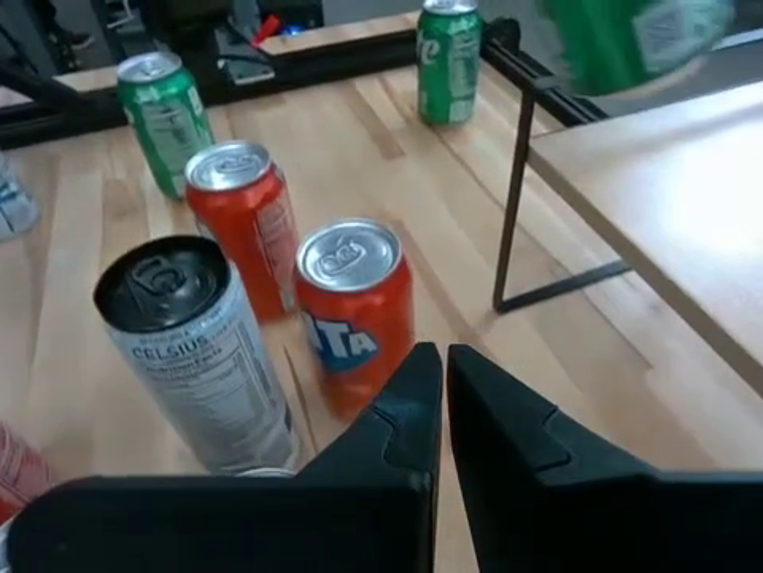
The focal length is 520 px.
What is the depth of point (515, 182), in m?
0.309
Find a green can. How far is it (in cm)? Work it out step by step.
Location: (158, 93)
Edge pixels: (137, 136), (203, 107)
Size in the image = sqrt((203 - 137)**2 + (136 - 107)**2) = 72 px
Physical size ~ 6.2 cm
Distance = focal length * physical size / size in the image = 520 * 6.2 / 72 = 44.8 cm
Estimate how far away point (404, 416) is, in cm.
7.2
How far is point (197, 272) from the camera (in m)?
0.215
